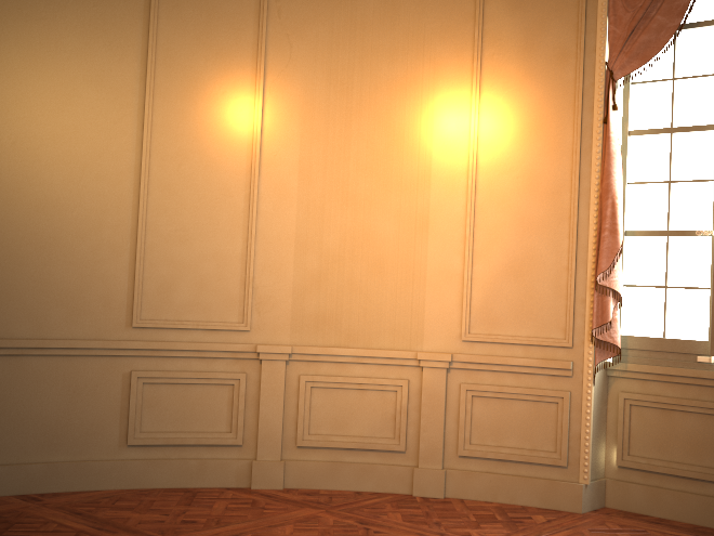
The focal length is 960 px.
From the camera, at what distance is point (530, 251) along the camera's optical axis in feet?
19.1

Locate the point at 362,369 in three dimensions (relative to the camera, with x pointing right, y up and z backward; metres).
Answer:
(0.04, -0.64, -6.08)

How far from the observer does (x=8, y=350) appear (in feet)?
18.6

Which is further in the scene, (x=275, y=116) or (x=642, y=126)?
(x=275, y=116)

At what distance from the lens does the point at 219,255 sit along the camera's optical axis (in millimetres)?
6081

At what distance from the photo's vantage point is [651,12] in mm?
5469

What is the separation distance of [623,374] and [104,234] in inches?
128

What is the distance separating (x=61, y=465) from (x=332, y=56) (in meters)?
2.96

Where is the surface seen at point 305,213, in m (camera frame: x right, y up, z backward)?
(-0.32, 0.34, -6.12)

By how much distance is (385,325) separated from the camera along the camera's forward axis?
6.07m

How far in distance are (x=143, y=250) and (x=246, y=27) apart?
1539 millimetres

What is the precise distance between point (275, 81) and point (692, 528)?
145 inches

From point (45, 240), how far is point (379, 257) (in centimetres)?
197

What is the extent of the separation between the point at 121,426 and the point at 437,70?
2.92 meters

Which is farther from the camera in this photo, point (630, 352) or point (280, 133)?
point (280, 133)

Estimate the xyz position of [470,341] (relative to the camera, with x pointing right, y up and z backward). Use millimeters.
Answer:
(704, -458, -5941)

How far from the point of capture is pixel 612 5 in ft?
18.5

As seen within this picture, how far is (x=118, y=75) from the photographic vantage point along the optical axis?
593 cm

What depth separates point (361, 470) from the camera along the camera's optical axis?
6.03 m

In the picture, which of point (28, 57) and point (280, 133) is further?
point (280, 133)

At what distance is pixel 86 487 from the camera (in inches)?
230
